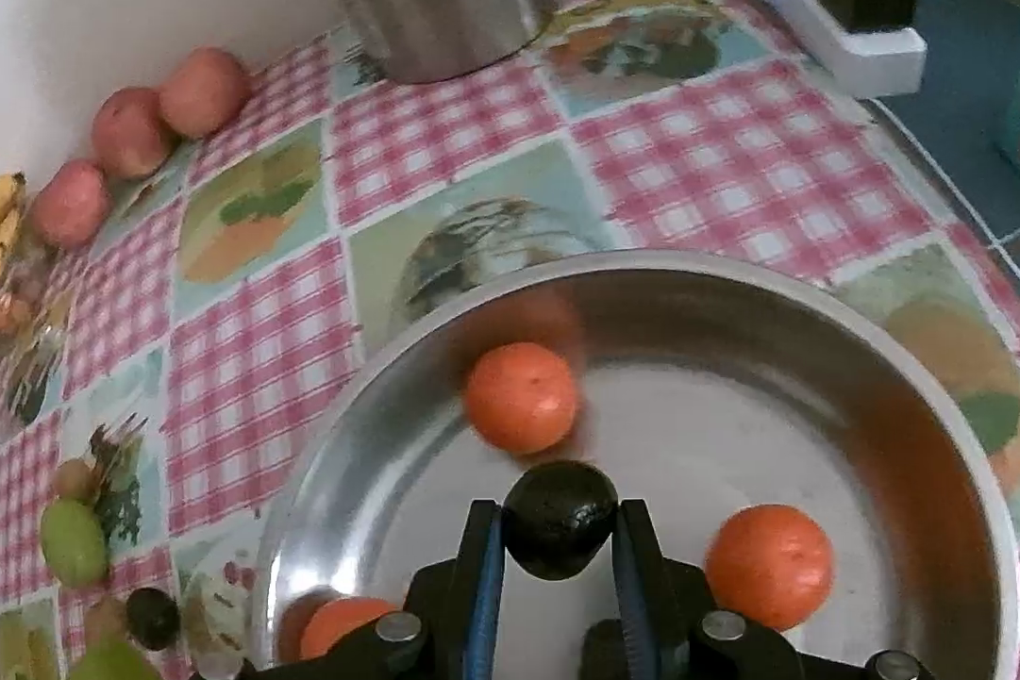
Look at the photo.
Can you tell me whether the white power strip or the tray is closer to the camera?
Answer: tray
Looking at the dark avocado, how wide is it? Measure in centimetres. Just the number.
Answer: 2.2
